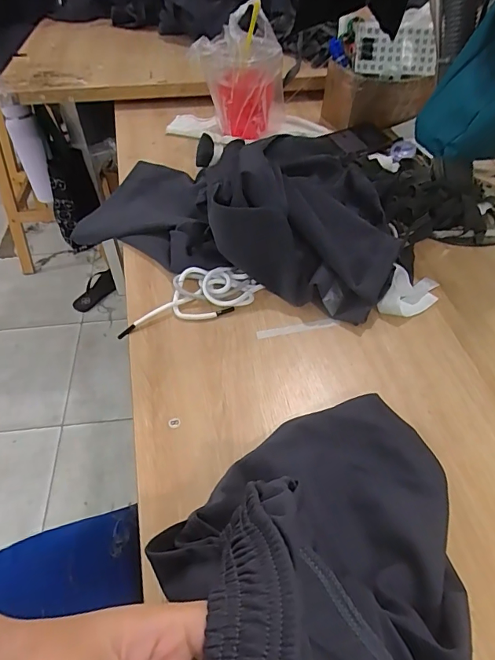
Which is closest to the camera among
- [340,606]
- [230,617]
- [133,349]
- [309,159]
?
[230,617]

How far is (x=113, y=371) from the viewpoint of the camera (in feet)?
4.513

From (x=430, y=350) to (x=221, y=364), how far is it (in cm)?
23.0

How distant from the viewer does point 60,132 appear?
116.4cm

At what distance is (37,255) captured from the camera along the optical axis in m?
1.791

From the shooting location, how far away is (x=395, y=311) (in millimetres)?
510

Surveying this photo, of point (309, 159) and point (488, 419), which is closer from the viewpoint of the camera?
point (488, 419)

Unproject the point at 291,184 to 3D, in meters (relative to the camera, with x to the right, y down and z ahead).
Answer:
(0.054, -0.182, 0.549)

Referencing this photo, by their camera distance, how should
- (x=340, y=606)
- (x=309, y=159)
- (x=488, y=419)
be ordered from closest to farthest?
1. (x=340, y=606)
2. (x=488, y=419)
3. (x=309, y=159)

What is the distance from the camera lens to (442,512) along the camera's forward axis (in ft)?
1.121

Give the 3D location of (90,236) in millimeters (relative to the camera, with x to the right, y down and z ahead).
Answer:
(-229, -137, 642)

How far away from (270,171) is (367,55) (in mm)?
411

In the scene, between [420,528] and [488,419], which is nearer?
[420,528]

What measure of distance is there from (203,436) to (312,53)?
0.870m

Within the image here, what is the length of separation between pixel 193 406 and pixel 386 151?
0.561 meters

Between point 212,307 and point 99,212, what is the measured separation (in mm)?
276

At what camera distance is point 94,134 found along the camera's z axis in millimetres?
1131

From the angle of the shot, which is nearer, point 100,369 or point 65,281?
point 100,369

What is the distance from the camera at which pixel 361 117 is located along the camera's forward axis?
0.792m

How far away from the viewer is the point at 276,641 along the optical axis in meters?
0.188

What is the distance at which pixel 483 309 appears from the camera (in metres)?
0.517

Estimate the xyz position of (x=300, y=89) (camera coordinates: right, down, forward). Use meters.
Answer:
(0.105, -0.478, 0.874)

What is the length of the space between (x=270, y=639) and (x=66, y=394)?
1296mm
